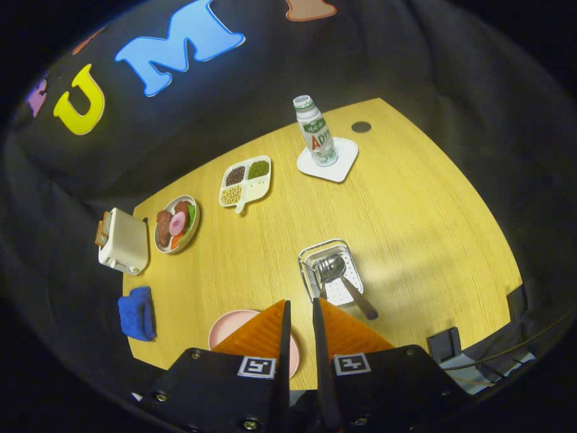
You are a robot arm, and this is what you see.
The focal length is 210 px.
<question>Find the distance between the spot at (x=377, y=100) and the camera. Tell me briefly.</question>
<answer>Its depth is about 59.9 cm.</answer>
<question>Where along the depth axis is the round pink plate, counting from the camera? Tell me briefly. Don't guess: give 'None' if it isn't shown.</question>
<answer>The camera is 35.0 cm from the round pink plate.</answer>
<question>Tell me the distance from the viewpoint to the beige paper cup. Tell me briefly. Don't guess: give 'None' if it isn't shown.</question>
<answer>None</answer>
